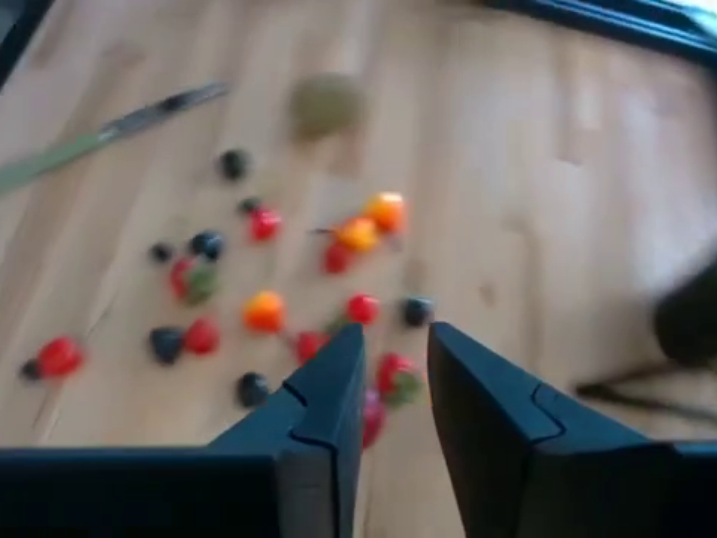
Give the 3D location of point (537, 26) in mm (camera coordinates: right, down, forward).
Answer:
(209, -285, 567)

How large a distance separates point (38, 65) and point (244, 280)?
276mm

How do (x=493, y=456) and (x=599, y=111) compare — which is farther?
(x=599, y=111)

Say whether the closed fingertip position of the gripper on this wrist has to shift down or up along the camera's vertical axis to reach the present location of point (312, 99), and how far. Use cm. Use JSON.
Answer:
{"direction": "up", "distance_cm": 16.4}

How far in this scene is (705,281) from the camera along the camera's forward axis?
1.211ft

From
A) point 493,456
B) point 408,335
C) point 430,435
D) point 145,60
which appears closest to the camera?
point 493,456

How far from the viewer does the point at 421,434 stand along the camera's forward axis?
14.29 inches

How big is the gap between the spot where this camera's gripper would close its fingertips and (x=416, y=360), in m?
0.282

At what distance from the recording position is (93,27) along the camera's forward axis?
457 mm

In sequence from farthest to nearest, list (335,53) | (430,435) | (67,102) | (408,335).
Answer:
(335,53)
(67,102)
(408,335)
(430,435)

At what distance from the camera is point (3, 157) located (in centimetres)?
39.0

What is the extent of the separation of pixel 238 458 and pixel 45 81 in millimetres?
504

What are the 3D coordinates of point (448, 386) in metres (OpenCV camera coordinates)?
(0.016, 0.021, 0.088)

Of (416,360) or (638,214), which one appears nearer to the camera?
(416,360)

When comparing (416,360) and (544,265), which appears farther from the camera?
(544,265)

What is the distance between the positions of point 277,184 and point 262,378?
0.558 ft

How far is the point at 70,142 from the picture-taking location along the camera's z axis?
0.404 metres

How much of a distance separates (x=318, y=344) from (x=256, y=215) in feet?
0.375

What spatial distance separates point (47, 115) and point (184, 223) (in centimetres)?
15.6

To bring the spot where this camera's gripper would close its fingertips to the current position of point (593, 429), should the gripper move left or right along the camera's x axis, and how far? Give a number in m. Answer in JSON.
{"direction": "right", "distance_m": 0.019}

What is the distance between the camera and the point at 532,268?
436 mm

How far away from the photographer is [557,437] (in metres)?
0.059

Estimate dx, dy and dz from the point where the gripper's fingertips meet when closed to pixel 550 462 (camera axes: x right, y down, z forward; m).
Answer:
(0.010, 0.003, -0.056)

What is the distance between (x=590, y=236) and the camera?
1.511 feet

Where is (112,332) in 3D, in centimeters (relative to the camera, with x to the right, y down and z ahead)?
(-17.8, 4.6, 35.3)

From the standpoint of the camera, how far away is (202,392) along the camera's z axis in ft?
1.141

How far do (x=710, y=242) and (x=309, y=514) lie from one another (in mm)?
565
